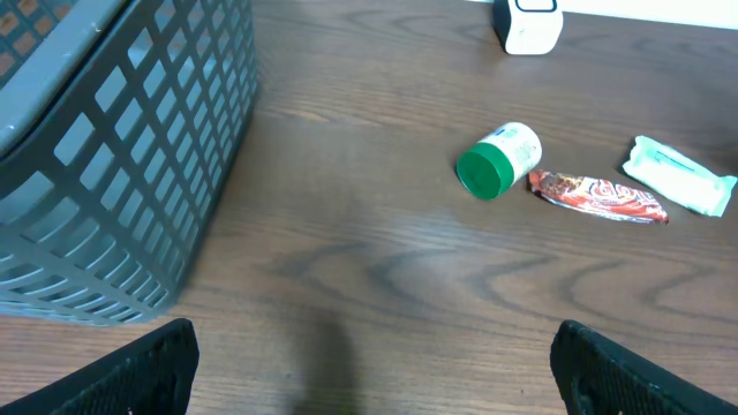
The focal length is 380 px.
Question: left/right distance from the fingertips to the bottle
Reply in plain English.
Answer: The side offset from the fingertips to the bottle works out to 14.5 cm to the right.

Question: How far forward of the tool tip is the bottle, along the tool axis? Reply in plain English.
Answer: Depth-wise, along the approach, the bottle lies in front of the fingers by 33.0 cm.

